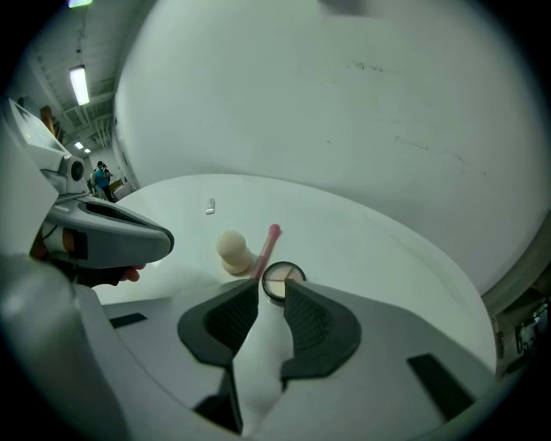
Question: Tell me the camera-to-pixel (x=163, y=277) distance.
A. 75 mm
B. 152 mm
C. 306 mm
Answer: B.

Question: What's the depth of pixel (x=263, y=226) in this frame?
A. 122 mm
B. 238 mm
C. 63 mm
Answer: B.

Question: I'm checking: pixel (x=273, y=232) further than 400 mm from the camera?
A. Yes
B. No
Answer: B.

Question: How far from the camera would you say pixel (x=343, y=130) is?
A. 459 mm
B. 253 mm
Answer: B.

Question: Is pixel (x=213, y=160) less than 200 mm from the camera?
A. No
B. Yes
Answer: A.

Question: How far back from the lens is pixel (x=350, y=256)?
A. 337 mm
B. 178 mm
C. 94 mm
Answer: B.

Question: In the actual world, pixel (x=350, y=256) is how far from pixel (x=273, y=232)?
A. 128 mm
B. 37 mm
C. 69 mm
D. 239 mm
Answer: A.

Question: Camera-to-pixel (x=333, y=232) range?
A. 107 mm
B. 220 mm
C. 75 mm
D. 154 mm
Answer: B.

